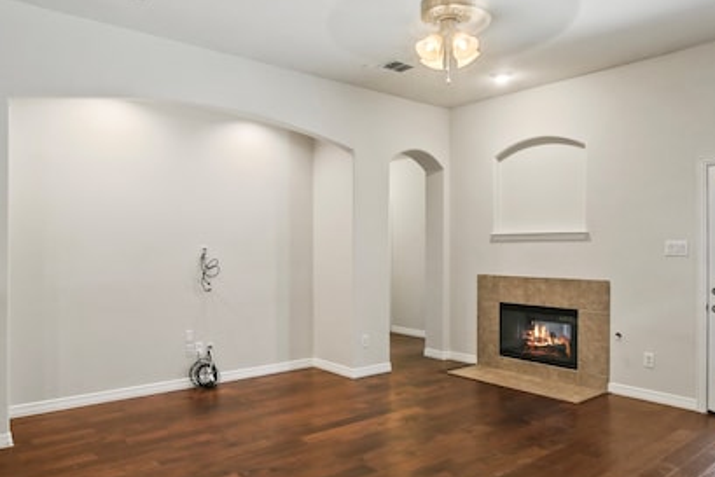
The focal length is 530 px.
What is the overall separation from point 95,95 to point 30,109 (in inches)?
30.7

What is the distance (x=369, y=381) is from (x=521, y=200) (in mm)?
2636

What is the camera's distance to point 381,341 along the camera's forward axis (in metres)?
5.94

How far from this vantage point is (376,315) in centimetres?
590

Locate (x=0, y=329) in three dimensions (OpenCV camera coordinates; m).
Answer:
(-2.50, 0.64, 3.67)

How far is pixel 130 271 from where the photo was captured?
491 cm

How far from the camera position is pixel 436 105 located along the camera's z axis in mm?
6566

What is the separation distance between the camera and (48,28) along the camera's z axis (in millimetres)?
3908

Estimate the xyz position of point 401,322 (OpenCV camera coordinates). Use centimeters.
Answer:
(74, 143, 895)

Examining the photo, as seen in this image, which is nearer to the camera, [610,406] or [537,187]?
[610,406]

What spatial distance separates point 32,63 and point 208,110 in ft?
5.11

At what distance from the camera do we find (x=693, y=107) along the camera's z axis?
469 centimetres

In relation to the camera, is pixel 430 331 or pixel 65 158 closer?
pixel 65 158

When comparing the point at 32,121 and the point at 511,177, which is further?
the point at 511,177

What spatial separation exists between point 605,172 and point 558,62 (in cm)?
117

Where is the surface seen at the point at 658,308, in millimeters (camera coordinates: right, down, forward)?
(2744, 644, 4870)

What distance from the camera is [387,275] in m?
6.01

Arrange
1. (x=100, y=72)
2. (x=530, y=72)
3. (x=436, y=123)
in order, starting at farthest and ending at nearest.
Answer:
(x=436, y=123)
(x=530, y=72)
(x=100, y=72)

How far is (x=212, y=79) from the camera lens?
4704 millimetres

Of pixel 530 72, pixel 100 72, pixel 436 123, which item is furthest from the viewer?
pixel 436 123

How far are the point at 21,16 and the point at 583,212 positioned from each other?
204 inches

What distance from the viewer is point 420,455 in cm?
351

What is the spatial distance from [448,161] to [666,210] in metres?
2.58
